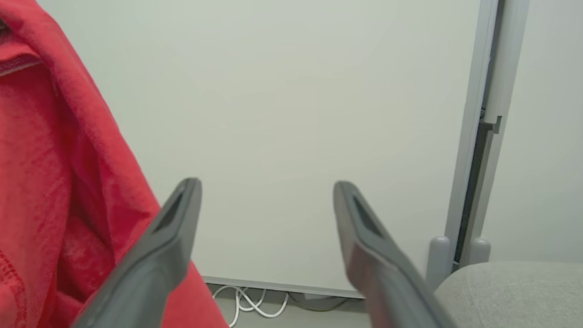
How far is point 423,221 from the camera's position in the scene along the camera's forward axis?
2.400 ft

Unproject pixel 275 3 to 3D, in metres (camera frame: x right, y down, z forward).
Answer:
(-0.032, -0.302, 0.635)

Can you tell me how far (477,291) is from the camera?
418 mm

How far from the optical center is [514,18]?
23.50 inches

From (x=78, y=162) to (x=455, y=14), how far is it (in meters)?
0.655

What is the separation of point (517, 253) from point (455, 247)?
0.127 metres

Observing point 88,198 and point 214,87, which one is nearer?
point 88,198

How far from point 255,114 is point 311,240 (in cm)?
31.4

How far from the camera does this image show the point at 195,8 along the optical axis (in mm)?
654

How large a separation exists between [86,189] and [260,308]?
2.581ft

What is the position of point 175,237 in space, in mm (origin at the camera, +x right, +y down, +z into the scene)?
(-29, 18, 81)

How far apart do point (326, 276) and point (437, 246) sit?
25.7 centimetres

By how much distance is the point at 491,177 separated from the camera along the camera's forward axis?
0.685 meters

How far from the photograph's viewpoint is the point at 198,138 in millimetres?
733

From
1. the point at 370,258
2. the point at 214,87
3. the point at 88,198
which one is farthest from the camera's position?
the point at 214,87

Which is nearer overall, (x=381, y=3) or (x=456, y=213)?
(x=381, y=3)

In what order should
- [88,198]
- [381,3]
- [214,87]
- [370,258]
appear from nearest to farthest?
[370,258] → [88,198] → [381,3] → [214,87]

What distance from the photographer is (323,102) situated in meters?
0.680

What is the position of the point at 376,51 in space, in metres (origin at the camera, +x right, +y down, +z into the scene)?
(0.156, -0.209, 0.641)

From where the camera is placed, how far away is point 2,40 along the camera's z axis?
13.1cm

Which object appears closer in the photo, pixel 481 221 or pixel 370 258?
pixel 370 258

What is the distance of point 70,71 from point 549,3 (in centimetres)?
73.1

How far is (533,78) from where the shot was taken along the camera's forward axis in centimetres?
62.1
